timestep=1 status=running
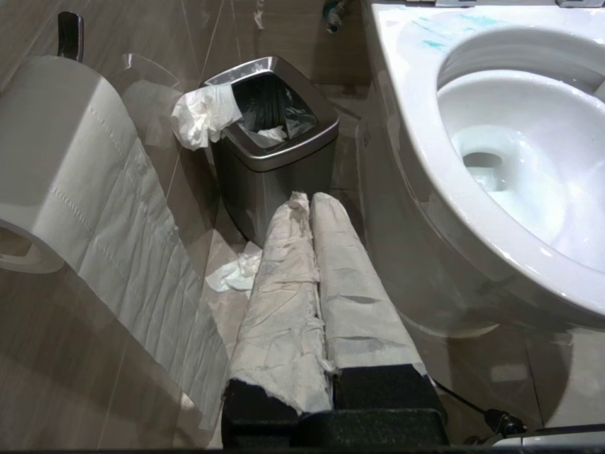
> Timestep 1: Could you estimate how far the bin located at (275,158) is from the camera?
63.1 cm
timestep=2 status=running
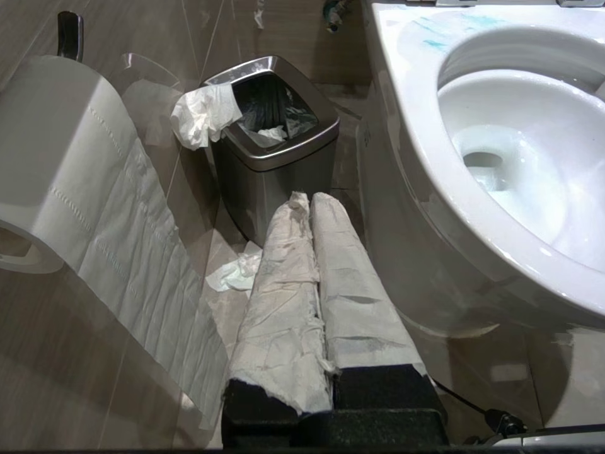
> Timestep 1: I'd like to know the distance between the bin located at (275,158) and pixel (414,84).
22.2 cm
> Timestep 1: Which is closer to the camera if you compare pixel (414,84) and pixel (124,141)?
Pixel (124,141)
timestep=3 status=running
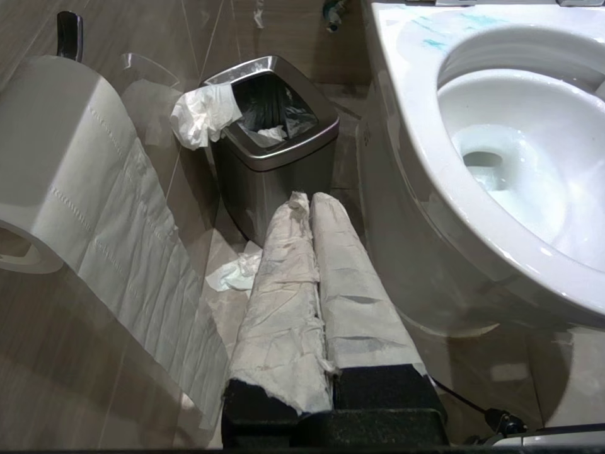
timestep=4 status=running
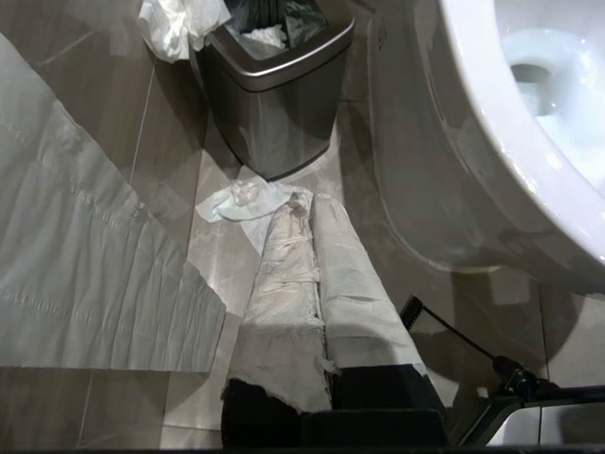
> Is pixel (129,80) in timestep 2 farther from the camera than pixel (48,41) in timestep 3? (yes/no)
Yes
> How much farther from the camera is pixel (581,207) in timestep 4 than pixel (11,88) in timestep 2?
11.3 cm
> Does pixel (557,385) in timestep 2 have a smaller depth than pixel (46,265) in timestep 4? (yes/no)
No
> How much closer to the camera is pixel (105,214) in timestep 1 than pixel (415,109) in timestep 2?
27.0 cm
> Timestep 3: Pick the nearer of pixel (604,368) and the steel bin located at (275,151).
The steel bin located at (275,151)
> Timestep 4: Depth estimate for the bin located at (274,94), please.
53.8 cm
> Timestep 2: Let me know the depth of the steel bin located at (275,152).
62.9 cm
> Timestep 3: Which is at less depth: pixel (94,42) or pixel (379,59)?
Pixel (94,42)
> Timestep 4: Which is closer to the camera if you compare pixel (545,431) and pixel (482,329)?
Pixel (545,431)
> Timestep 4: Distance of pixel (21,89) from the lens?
14.1 cm
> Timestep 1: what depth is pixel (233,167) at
68.6 cm
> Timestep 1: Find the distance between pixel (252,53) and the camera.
110.9 cm
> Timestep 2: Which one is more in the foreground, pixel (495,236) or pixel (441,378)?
Pixel (495,236)
